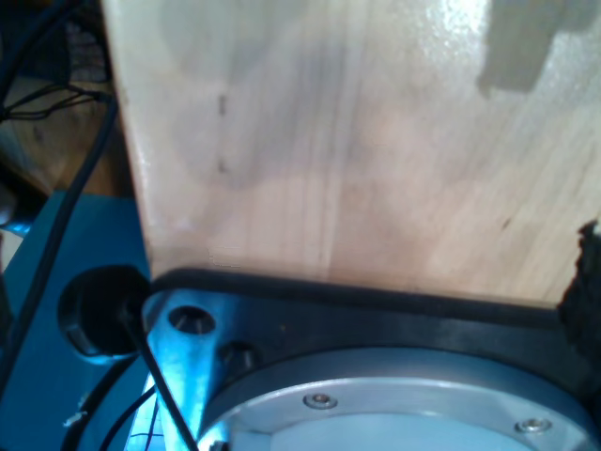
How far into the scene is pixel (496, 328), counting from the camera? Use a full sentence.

The z-distance from the camera to pixel (496, 328) is 5.3 inches.

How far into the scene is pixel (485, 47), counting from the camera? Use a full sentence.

The z-distance from the camera to pixel (485, 47) is 3.6 inches.

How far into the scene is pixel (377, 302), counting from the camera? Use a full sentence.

The z-distance from the camera to pixel (377, 302) is 5.3 inches.

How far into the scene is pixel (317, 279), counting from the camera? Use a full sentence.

The z-distance from the camera to pixel (317, 279) is 5.3 inches.

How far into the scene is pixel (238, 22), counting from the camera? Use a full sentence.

The z-distance from the camera to pixel (238, 22) is 3.7 inches.

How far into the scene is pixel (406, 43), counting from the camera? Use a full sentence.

The z-distance from the camera to pixel (406, 43) is 3.7 inches.

